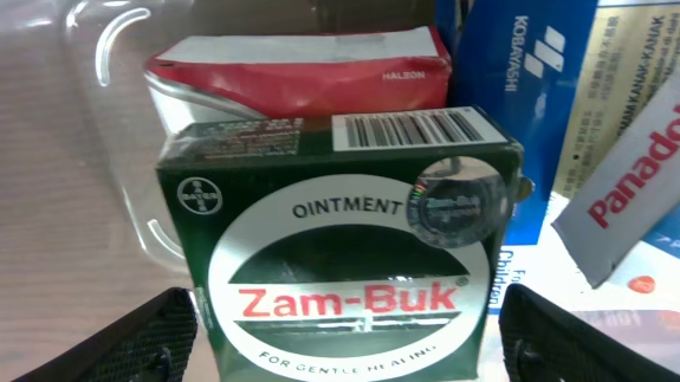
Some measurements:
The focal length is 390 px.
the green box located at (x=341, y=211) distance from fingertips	0.04 metres
